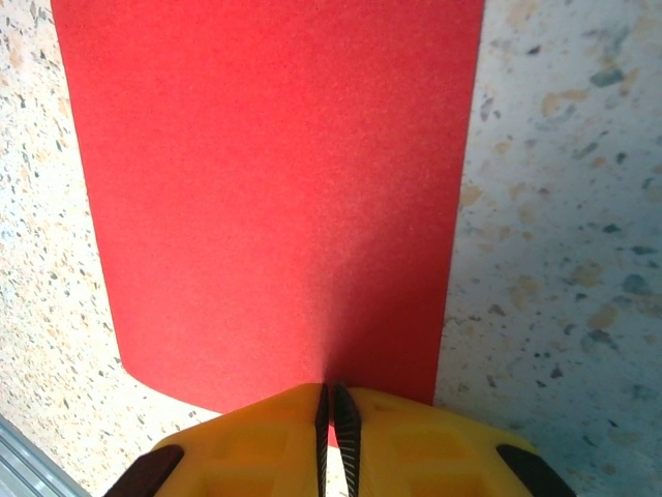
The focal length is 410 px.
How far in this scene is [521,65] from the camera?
0.053 metres

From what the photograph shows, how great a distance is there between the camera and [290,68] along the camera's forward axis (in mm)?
70

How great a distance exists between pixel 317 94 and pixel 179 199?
0.147 ft

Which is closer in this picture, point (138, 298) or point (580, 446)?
point (580, 446)

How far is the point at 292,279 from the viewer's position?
3.38 inches

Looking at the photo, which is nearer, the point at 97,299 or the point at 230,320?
the point at 230,320

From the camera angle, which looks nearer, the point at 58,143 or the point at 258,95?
the point at 258,95

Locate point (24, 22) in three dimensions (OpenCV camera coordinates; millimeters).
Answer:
(-78, -58, 101)

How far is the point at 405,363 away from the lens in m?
0.079

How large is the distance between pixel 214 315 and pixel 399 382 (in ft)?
0.164

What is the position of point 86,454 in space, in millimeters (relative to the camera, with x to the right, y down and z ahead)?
(-116, 95, 189)

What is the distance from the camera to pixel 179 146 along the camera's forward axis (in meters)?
0.089

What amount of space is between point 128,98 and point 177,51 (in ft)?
0.066

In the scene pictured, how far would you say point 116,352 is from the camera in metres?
0.138

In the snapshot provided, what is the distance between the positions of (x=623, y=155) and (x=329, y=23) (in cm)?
4.6

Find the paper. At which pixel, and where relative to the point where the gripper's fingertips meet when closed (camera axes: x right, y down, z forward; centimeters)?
[269,186], offset (-1.4, -4.8, -1.2)

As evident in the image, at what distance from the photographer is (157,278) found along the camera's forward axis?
11.0cm

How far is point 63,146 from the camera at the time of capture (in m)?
0.112
